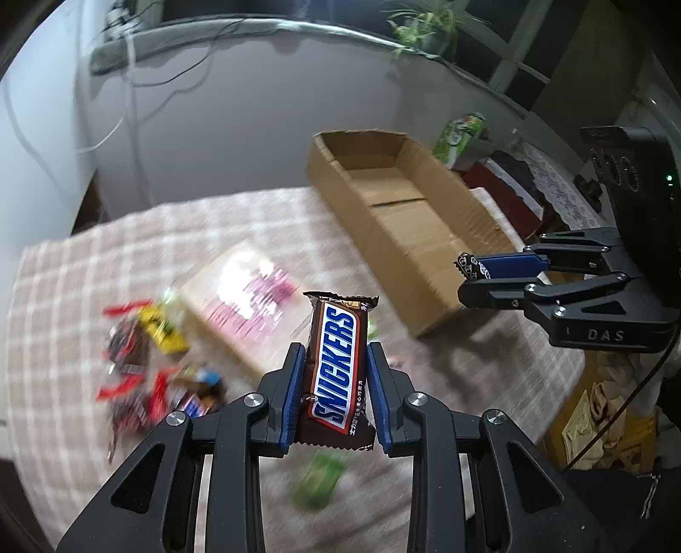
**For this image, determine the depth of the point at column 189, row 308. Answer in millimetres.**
167 millimetres.

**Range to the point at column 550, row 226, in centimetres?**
109.3 centimetres.

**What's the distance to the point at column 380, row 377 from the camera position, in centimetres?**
9.5 centimetres.

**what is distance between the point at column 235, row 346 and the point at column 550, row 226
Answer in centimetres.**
164.0 centimetres.

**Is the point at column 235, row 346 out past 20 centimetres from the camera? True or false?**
False.

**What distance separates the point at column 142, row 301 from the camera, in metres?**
0.187 metres.

